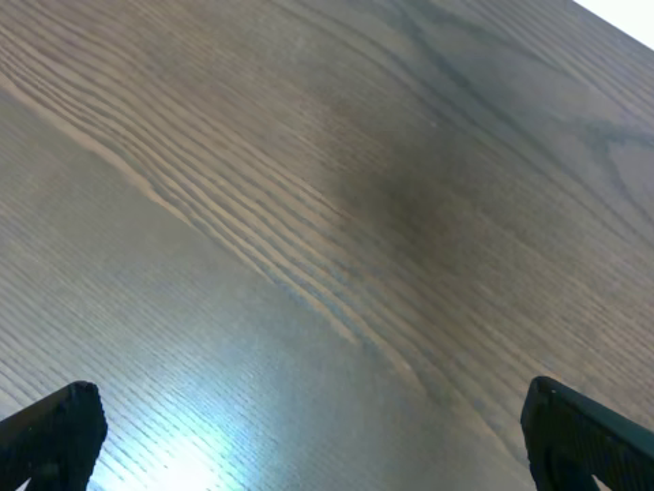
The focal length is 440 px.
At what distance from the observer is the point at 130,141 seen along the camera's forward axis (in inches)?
13.28

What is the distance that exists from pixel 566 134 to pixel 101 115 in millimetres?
376

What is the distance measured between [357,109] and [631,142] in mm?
229

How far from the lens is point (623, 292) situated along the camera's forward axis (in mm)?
355

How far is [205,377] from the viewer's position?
31.4cm

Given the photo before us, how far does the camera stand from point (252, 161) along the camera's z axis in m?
0.34

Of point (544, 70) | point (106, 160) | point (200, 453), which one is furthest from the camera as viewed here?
point (544, 70)

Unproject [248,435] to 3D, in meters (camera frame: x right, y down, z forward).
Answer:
(-0.056, 0.135, 0.311)

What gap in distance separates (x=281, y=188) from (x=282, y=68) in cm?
10.2

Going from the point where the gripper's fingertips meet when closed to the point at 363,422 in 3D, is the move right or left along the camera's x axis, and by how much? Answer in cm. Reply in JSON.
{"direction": "right", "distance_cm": 3.2}

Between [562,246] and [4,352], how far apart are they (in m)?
0.43

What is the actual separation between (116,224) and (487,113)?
0.31m

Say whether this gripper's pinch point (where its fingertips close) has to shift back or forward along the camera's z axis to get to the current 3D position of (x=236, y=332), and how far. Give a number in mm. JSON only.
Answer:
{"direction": "forward", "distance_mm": 227}

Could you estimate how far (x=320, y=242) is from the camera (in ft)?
1.11

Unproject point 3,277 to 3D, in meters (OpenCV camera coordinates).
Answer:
(-0.239, 0.024, 0.311)

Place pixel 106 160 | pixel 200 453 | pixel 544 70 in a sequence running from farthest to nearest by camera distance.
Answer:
pixel 544 70, pixel 106 160, pixel 200 453

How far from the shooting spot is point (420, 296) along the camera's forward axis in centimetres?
34.0

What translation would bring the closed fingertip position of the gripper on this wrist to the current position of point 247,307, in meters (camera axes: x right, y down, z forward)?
(-0.053, 0.012, 0.231)

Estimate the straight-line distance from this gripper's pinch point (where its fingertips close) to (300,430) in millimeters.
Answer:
242

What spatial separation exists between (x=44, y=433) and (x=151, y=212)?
0.905ft

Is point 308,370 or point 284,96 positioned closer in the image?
point 308,370

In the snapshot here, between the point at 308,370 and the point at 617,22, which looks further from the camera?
the point at 617,22

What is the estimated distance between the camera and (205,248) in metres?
0.33

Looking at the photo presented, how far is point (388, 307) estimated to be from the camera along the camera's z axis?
0.34 m

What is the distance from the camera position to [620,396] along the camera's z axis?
342mm

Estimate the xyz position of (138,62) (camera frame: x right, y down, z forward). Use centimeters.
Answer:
(-15.3, -14.9, 34.9)
